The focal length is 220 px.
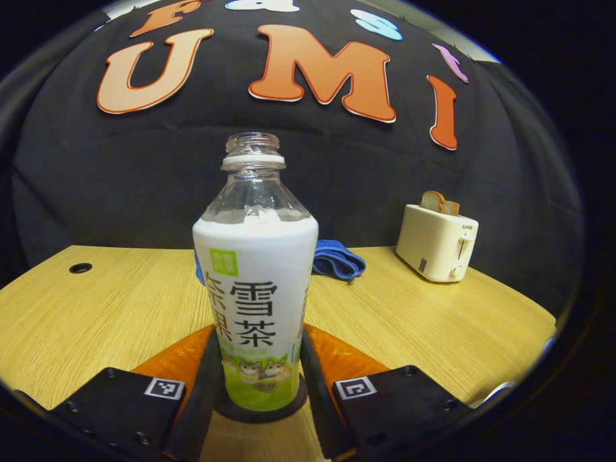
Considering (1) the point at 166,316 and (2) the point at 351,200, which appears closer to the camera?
(1) the point at 166,316

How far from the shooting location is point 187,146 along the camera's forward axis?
0.320 metres

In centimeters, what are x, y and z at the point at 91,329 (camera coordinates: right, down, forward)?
(-21.7, 12.3, 11.4)

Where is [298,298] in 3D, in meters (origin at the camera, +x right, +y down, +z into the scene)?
(-0.003, 0.033, 0.090)

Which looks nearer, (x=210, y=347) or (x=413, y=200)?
(x=210, y=347)

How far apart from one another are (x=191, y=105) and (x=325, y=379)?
45.1cm

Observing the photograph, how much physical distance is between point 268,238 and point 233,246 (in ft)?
0.041

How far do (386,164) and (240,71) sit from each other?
384mm

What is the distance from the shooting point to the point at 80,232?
277 mm

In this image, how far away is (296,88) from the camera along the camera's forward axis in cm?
34.2

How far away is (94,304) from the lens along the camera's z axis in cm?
15.2

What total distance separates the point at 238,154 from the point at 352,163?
395mm

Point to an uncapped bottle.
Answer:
(255, 258)

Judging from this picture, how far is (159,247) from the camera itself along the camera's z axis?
375mm

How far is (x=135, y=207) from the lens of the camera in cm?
32.1

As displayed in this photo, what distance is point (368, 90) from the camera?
0.393 meters

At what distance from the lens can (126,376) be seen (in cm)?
4.4

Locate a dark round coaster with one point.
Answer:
(259, 415)

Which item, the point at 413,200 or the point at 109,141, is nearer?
the point at 109,141
